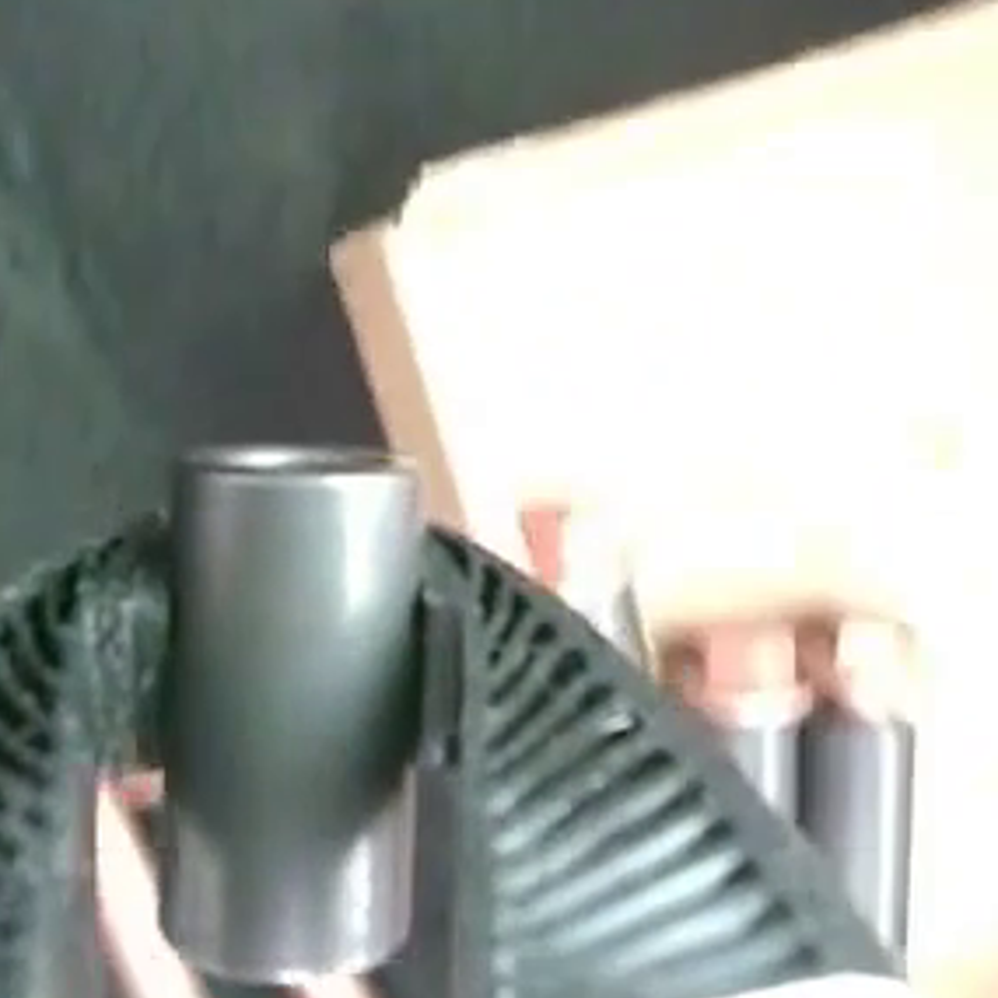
Would the dark sleeve seen at (288,712) be narrow enough to fit between fingers spread 0.37 inches apart?
No
Move the dark sleeve seen at (288,712), not the camera: which way, horizontally, gets it centred in the image?
Right
